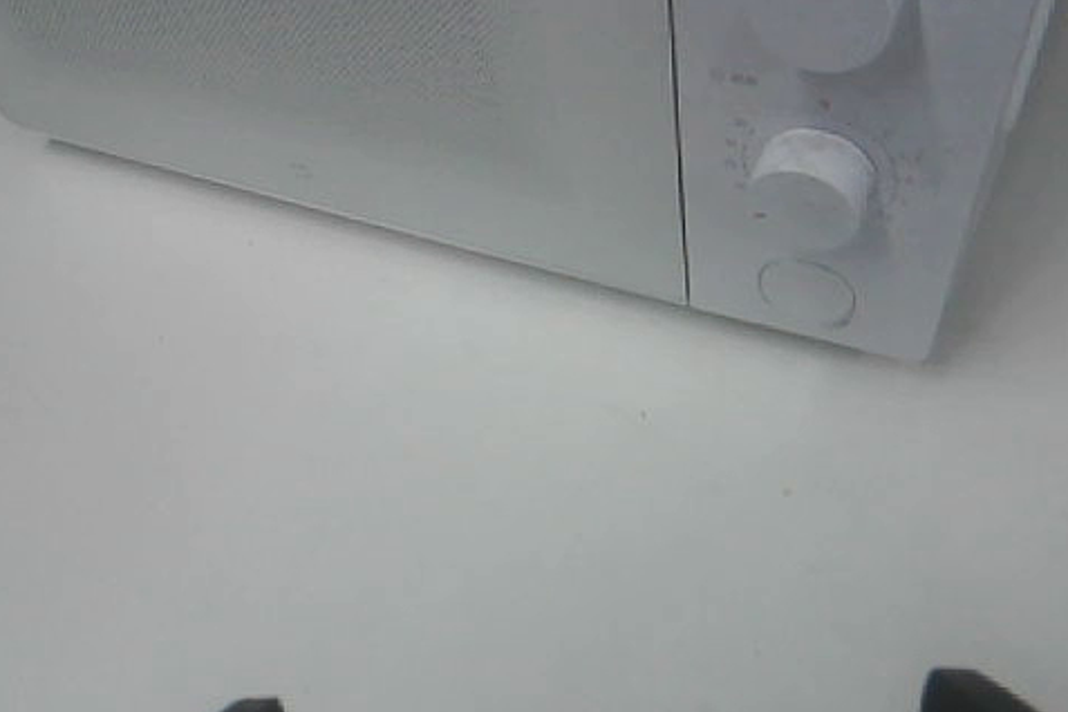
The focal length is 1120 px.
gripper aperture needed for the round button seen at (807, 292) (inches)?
I'd put it at 1.4in.
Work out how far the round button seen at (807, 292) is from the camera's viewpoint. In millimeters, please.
The depth is 403mm.
